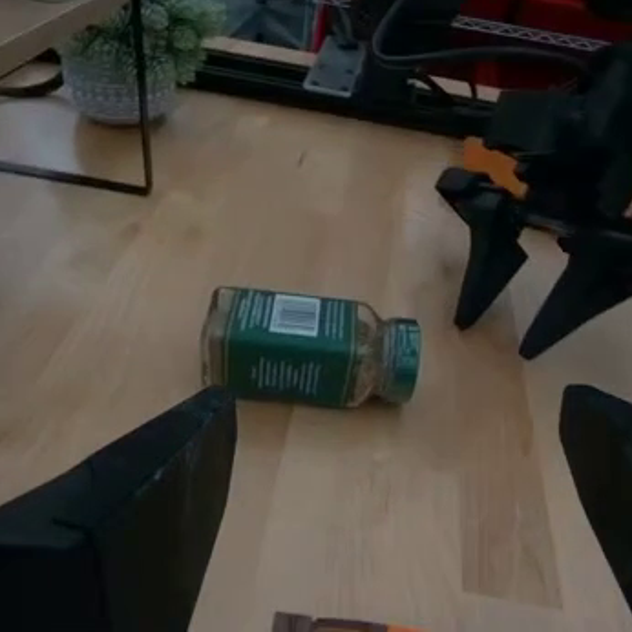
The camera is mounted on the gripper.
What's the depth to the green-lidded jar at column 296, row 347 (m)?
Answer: That's 0.282 metres.
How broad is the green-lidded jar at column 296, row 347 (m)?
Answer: Roughly 0.053 metres.
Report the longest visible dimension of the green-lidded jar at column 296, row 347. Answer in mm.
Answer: around 104 millimetres
